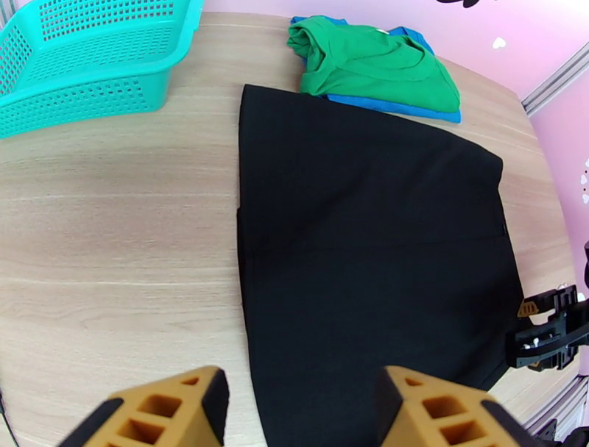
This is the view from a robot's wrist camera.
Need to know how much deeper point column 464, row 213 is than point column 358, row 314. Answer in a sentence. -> From the camera, point column 464, row 213 is more distant than point column 358, row 314 by 3.2 inches.
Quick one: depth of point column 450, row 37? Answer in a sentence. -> Measured from the camera, point column 450, row 37 is 17.8 inches away.
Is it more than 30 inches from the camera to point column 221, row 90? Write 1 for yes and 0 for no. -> 0
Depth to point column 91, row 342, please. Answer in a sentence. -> Looking through the camera, point column 91, row 342 is about 8.9 inches away.
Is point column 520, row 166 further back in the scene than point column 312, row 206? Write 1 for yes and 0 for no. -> 1
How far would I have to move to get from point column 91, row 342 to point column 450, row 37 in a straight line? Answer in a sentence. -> The real-world distance between point column 91, row 342 and point column 450, row 37 is approximately 28.6 inches.
